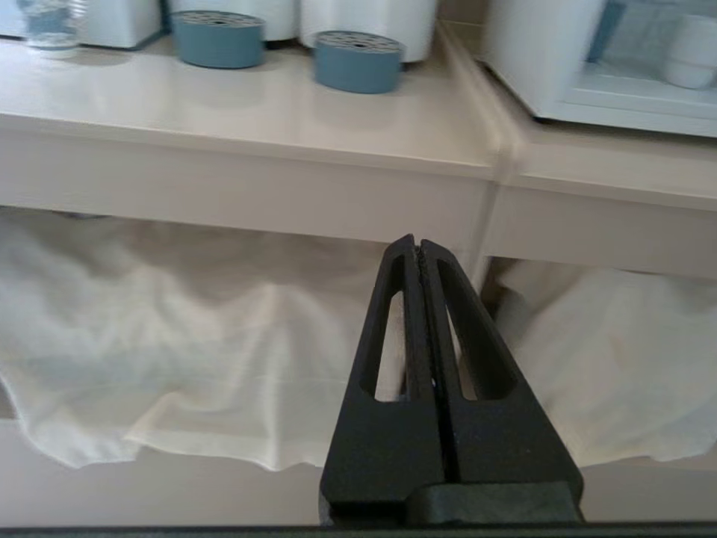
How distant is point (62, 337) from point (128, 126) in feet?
1.480

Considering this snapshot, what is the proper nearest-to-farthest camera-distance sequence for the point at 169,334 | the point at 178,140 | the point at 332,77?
the point at 178,140 < the point at 332,77 < the point at 169,334

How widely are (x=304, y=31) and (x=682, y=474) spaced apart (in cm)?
96.1

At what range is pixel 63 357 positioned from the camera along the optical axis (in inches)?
30.51

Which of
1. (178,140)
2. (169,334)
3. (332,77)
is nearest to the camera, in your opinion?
(178,140)

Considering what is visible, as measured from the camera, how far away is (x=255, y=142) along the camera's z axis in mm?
473

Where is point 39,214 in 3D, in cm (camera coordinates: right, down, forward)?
(-51.9, -8.8, 81.0)

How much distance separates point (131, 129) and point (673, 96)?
61.9cm

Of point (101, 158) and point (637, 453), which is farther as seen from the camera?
point (637, 453)

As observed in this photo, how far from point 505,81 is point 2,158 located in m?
0.620

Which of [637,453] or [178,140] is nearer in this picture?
[178,140]

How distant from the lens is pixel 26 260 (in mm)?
775

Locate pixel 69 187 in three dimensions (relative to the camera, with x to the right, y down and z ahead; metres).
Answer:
(-0.297, -0.084, 0.512)

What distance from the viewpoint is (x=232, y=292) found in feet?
2.429

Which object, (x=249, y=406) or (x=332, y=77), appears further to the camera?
(x=249, y=406)

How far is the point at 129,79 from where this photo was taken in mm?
582

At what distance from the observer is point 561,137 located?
571 millimetres

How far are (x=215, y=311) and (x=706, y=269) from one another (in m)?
0.649

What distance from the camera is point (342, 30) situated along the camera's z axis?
0.693 metres

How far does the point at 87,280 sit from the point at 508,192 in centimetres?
64.1

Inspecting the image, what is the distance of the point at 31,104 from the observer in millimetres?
492

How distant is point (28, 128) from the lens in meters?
0.473

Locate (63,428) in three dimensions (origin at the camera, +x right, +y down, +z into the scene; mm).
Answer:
(-457, 248, 764)
